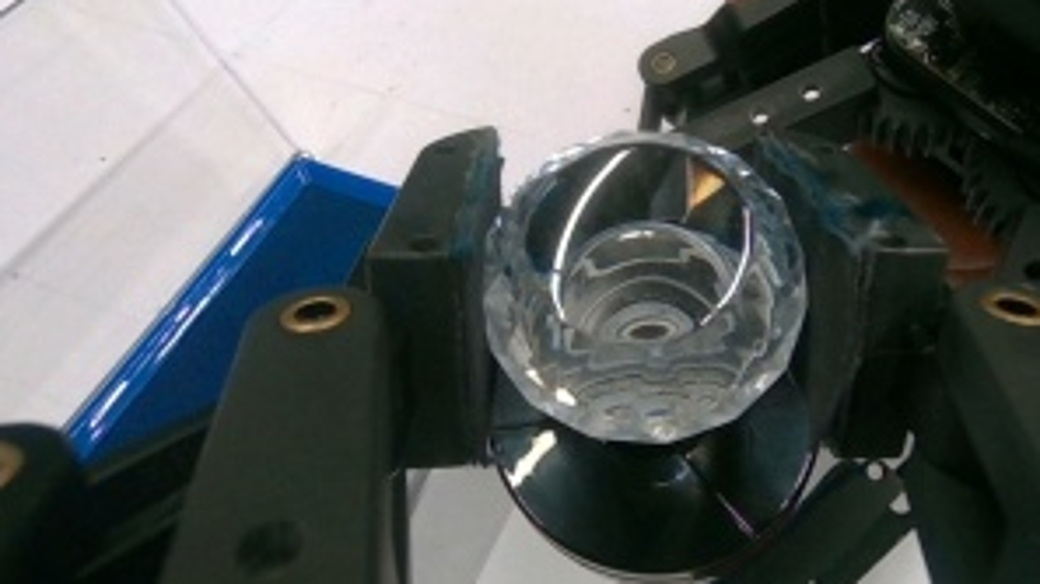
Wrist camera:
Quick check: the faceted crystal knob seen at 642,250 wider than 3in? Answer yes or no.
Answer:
no
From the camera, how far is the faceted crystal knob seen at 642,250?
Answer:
around 3.6in
